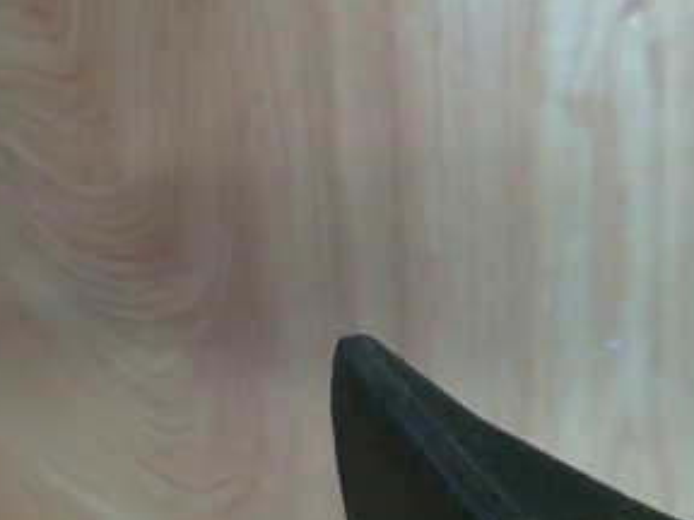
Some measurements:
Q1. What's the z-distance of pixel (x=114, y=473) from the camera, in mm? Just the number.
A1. 210

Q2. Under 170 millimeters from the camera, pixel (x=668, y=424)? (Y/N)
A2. N

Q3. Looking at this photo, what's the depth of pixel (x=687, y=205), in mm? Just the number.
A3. 187

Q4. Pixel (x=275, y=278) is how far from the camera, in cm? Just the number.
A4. 18.9

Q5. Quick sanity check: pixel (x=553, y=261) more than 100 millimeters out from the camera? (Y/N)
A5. Y

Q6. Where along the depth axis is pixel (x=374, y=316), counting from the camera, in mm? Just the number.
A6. 194

